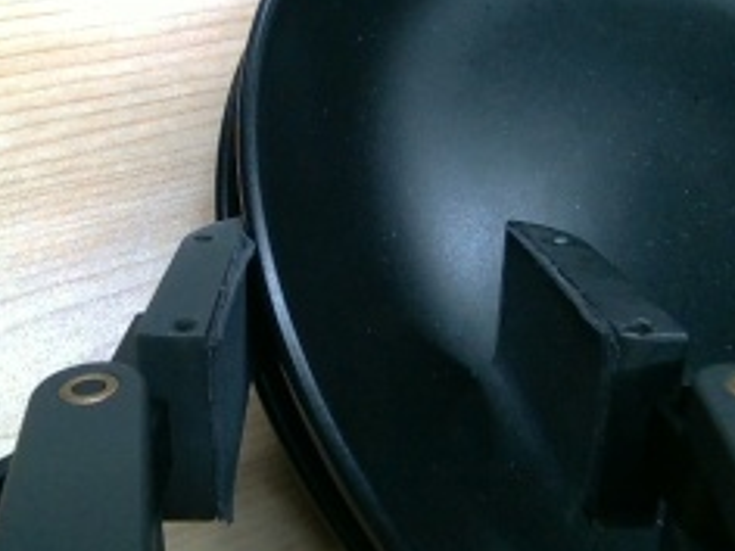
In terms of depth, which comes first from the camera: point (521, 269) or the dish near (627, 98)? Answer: Point (521, 269).
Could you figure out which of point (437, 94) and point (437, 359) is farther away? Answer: Looks like point (437, 94).
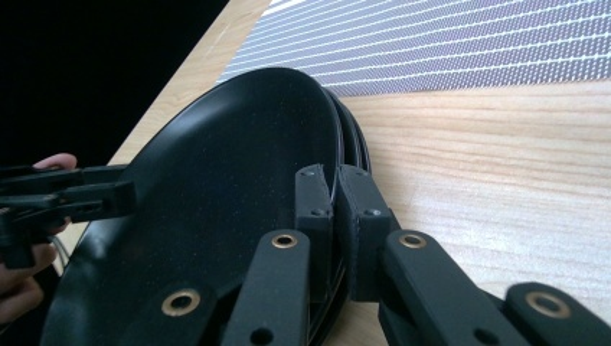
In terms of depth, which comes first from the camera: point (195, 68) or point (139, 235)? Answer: Point (139, 235).
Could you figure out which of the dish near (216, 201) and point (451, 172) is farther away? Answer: Looks like the dish near (216, 201).
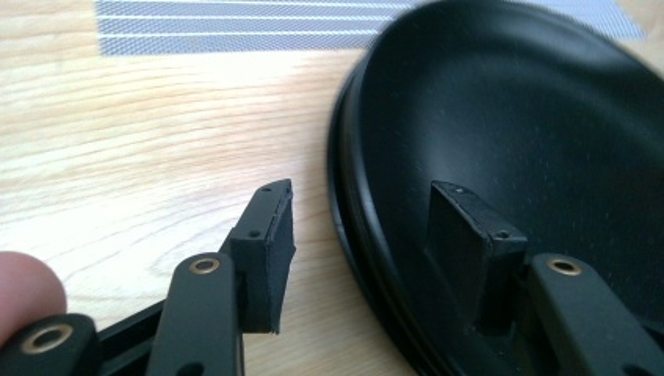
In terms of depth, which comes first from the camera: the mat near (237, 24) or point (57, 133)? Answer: Point (57, 133).
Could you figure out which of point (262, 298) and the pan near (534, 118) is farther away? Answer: Looks like the pan near (534, 118).
